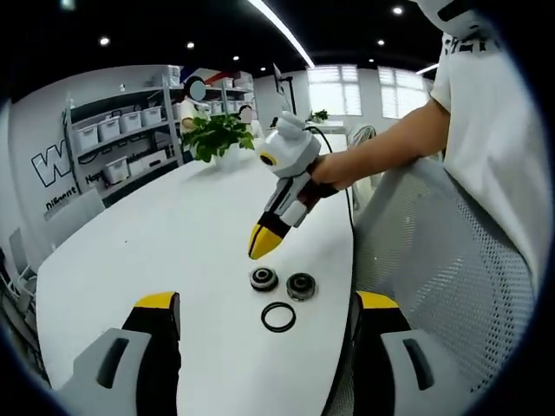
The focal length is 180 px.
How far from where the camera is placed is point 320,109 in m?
4.937

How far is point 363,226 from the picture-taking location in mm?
347

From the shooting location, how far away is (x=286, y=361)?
16.1 centimetres

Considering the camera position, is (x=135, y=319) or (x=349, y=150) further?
(x=349, y=150)

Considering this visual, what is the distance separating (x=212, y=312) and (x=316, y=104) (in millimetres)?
6006

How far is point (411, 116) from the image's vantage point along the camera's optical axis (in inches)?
8.28

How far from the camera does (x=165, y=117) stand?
81.86 inches

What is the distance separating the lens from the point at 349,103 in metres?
4.529

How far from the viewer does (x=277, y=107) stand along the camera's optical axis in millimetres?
4952

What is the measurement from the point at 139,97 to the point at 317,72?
16.609 feet

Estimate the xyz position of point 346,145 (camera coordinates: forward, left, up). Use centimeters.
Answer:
(121.6, -54.5, 48.9)

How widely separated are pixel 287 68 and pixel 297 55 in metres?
0.769

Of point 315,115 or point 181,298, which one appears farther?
point 315,115

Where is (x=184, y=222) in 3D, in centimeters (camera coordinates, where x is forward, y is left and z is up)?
(48.3, 25.4, -3.2)

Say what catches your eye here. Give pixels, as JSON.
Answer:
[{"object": "ring", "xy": [277, 318]}, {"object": "mesh chair", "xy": [434, 261]}]

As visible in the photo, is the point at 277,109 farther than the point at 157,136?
Yes

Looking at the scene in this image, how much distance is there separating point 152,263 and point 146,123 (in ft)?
7.534

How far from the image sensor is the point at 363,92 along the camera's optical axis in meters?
4.170
